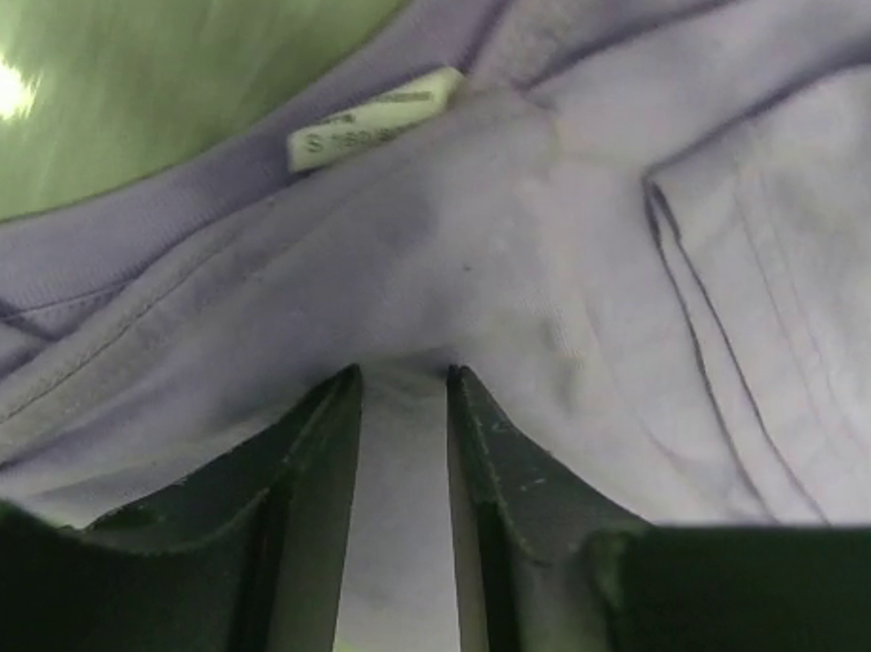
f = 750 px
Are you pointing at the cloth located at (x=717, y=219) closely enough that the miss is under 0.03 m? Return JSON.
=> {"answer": false}
